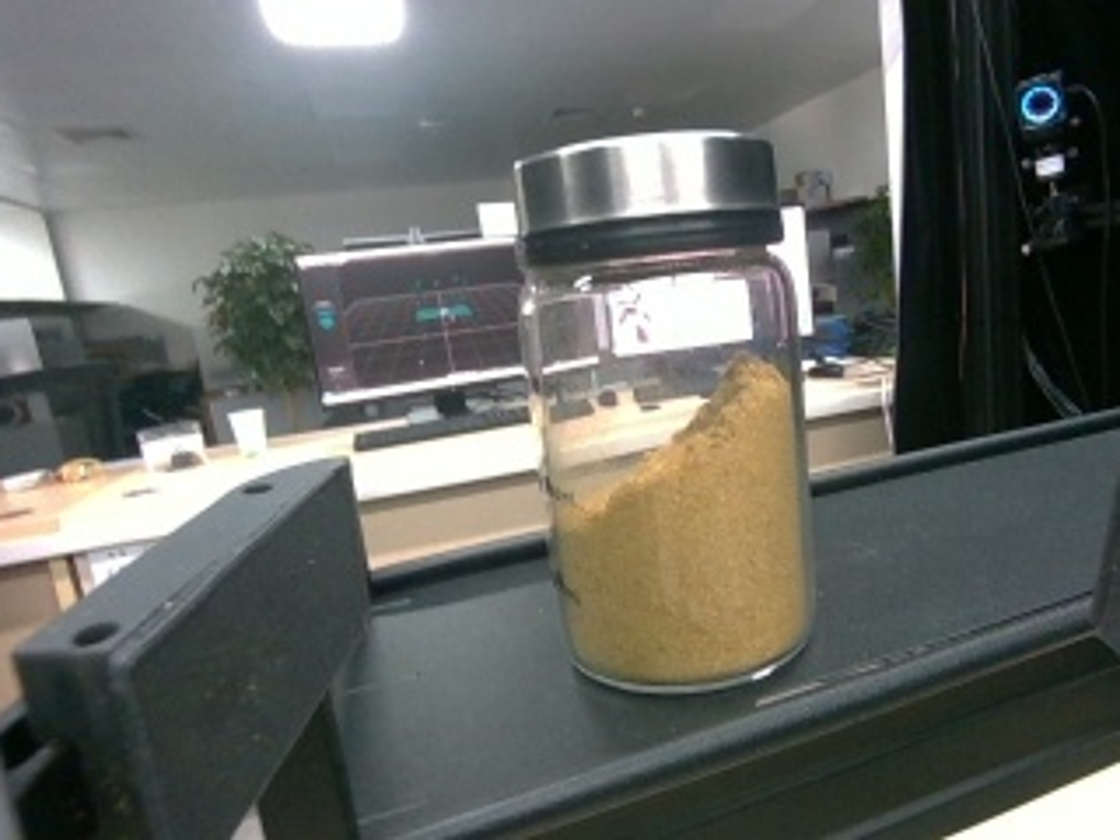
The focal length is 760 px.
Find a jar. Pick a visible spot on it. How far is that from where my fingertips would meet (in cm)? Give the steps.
Where the fingertips would meet: pixel (729, 473), depth ≈ 11.4 cm
Jar: pixel (677, 435), depth ≈ 15.0 cm
Ahead = object depth - fingertip depth = 15.0 - 11.4 = 3.6 cm
Right of the fingertips ≈ -0.7 cm
Down from the fingertips ≈ -0.5 cm
Total distance = √(ahead² + right² + down²) = √(3.6² + (-0.7)² + (-0.5)²) = 3.7 cm
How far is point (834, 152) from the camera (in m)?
4.92
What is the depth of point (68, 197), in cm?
395.5
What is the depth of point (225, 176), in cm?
425.9
